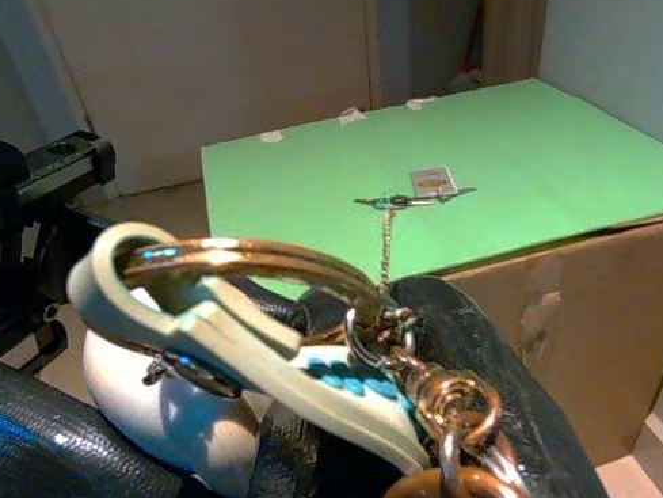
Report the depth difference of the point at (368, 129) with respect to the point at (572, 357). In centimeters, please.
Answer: 20.9 centimetres
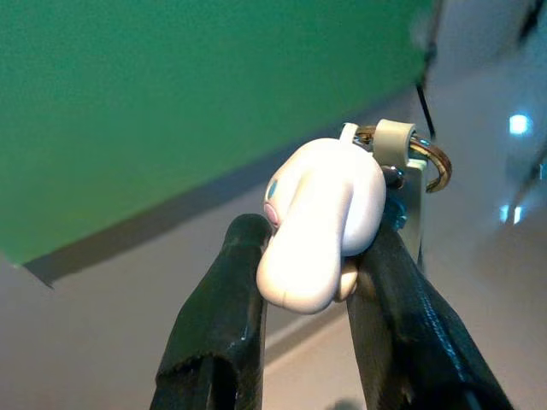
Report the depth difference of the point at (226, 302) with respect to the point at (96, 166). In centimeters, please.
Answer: -27.8 centimetres
